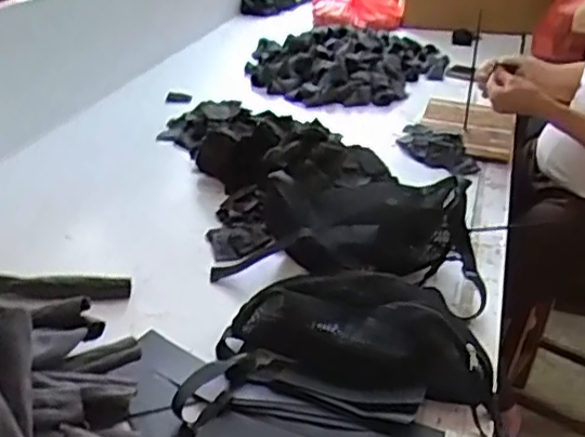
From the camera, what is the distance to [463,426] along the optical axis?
670mm

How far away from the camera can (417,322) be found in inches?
27.56

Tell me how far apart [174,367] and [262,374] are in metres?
0.102

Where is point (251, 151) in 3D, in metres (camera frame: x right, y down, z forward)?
(-0.065, -0.107, 1.079)

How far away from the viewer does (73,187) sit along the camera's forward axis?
1257 mm

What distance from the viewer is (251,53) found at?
1.703 meters

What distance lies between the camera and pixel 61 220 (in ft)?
3.976

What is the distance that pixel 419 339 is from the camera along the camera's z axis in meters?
0.695

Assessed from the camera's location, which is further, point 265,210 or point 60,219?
point 60,219

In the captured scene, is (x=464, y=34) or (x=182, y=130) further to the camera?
(x=464, y=34)

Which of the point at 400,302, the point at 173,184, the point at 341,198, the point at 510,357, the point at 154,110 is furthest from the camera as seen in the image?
the point at 510,357

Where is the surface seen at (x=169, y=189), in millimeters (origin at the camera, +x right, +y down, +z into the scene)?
(-213, -50, 1162)

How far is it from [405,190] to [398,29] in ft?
3.361

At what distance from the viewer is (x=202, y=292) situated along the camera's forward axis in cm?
86.7

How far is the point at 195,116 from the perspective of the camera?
4.189ft

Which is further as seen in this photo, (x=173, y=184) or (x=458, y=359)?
(x=173, y=184)

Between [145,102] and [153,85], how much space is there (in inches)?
2.22

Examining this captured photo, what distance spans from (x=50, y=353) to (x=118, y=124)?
74.3 cm

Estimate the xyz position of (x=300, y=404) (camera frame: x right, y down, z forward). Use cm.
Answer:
(0.8, 18.5, 66.5)

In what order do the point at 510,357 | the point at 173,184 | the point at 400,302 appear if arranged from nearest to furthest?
the point at 400,302
the point at 173,184
the point at 510,357

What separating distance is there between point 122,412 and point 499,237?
60.8cm

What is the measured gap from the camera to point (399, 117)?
1.407 metres

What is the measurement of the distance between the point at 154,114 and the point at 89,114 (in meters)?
0.129
